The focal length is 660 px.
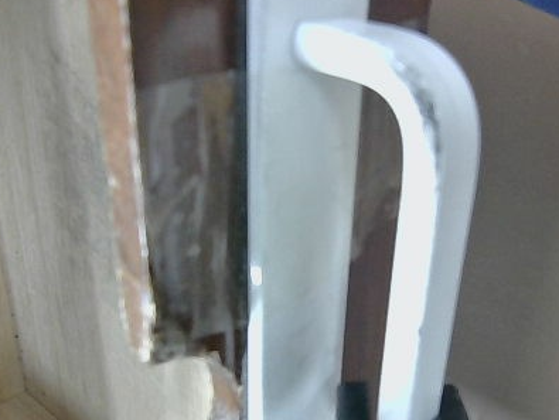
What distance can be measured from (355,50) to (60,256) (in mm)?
221

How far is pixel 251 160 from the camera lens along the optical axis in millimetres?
117

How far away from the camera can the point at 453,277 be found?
0.113 metres

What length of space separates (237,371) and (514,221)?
0.175m

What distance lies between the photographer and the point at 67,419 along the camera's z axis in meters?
0.343

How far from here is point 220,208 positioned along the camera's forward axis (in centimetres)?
11.7

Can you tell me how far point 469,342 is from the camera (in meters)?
0.302

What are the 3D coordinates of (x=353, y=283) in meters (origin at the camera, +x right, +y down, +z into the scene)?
(0.016, 0.016, 0.144)

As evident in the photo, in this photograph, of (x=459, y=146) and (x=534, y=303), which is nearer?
(x=459, y=146)

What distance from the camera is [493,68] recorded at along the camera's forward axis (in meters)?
0.260

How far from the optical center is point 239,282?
0.125 metres

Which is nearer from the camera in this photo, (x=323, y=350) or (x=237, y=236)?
(x=237, y=236)

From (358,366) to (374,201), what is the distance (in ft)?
0.137

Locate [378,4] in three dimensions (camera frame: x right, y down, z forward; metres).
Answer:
(0.019, -0.039, 0.129)

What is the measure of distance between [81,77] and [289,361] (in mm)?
145

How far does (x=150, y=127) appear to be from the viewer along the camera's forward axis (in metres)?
0.105

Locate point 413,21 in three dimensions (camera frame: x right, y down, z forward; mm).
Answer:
(29, -40, 142)

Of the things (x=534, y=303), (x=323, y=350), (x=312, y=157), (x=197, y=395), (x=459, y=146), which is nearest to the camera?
(x=459, y=146)

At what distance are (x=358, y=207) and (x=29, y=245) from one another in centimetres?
21.8

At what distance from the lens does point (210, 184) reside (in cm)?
11.4

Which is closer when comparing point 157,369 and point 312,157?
point 312,157

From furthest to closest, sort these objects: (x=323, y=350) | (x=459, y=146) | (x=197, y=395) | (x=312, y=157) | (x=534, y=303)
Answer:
(x=534, y=303)
(x=197, y=395)
(x=323, y=350)
(x=312, y=157)
(x=459, y=146)

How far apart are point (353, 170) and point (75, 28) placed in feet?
0.456
